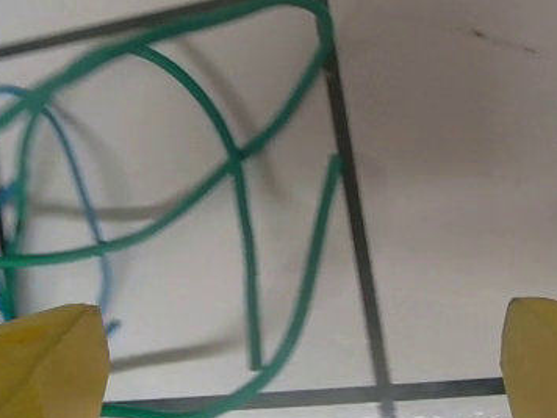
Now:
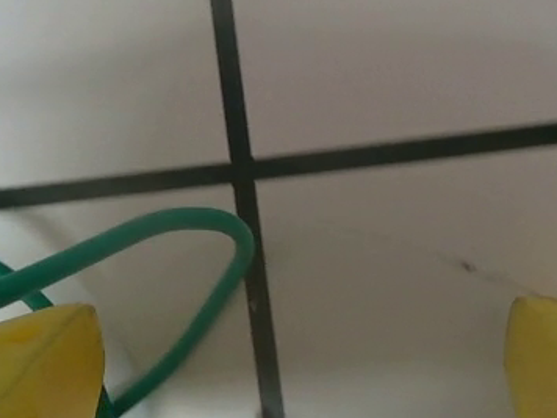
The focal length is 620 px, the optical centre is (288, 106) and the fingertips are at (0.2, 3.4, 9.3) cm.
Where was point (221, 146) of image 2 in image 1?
out of view
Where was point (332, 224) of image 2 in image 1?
[380, 14]
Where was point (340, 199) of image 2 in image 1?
out of view
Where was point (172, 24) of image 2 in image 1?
out of view
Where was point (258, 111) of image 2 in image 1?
out of view
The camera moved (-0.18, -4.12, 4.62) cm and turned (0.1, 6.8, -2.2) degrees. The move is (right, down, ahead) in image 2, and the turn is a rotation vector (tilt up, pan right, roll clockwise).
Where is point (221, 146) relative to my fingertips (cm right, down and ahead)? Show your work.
Same point in image 1: out of view, so can't triangulate
Depth ~ 10.6 cm
Right of the camera = (x - centre x) * depth / focal length = (221 - 288) * 10.6 / 620 = -1.1 cm
Down from the camera = (y - centre y) * depth / focal length = (146 - 106) * 10.6 / 620 = 0.7 cm
From the fingertips = (right, down, depth) - fingertips = (-1.1, 0.7, 10.6) - (0.2, 3.4, 9.3) = (-1.3, -2.7, 1.3) cm
Would the fingertips close on that exact spot? no
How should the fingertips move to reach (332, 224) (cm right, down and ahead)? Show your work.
Same point in image 1: (380, 14)
Lens distortion: small
Corrected for the turn = (380, 14) rotated by (-0.1, -6.8, 2.2) degrees = (309, 18)
Parallax in y = 18 - 224 = -206 px
Pixels from centre = 18 - 106 = -88 px
Depth = (focal length * move down - pixels from centre * move ahead) / parallax = (620 * (-4.12) - (-88) * 4.62) / (-206) = (-2554.4 - (-406.56)) / (-206) = -2147.84 / (-206) = 10.4 cm
Right of the camera = (x - centre x) * depth / focal length = (332 - 288) * 10.4 / 620 = 0.7 cm
Down from the camera = (y - centre y) * depth / focal length = (224 - 106) * 10.4 / 620 = 2.0 cm
From the fingertips = (right, down, depth) - fingertips = (0.7, 2.0, 10.4) - (0.2, 3.4, 9.3) = (0.5, -1.4, 1.1) cm
Would the fingertips close on that exact spot? no
